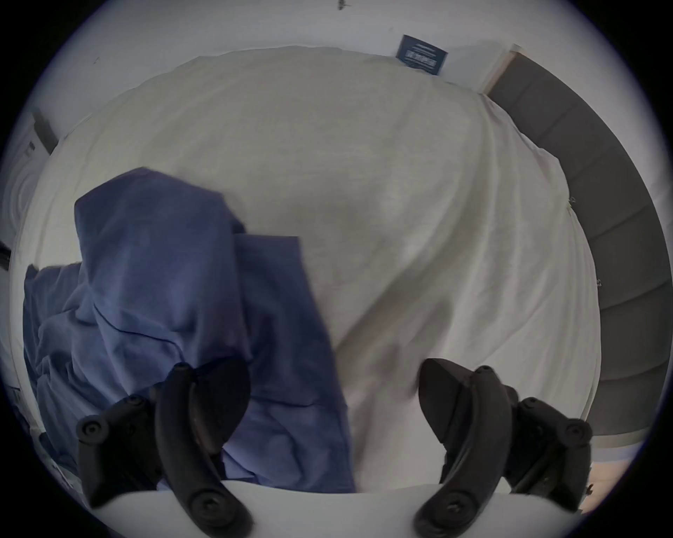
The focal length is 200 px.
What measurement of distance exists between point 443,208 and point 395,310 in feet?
0.32

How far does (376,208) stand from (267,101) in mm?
185

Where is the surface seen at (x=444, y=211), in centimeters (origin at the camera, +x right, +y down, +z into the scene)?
(9.0, -4.8, 14.5)

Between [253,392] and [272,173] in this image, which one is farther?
[272,173]

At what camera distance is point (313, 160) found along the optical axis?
0.14 meters

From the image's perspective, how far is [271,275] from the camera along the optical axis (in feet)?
0.35

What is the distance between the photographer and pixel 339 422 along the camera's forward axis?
0.286 ft

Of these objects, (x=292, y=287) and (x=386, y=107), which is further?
(x=386, y=107)

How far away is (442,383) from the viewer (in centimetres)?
7.7

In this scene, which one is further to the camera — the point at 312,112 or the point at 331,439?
the point at 312,112

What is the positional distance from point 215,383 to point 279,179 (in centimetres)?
13.1

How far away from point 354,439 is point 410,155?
229 mm

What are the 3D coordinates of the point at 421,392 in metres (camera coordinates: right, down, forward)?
(0.049, 0.071, 0.093)

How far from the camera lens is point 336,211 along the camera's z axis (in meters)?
0.13

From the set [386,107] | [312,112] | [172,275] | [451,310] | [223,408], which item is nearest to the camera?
[223,408]

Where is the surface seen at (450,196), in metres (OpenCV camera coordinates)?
(0.102, -0.065, 0.152)

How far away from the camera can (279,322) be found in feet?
0.33

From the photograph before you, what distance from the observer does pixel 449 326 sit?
116 mm

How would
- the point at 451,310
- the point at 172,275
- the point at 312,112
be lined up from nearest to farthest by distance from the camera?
the point at 172,275 → the point at 451,310 → the point at 312,112

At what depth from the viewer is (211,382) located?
0.06m

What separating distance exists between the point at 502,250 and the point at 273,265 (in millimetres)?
195

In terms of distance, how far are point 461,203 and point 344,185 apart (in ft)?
0.35

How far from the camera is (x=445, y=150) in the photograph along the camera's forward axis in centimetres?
17.9
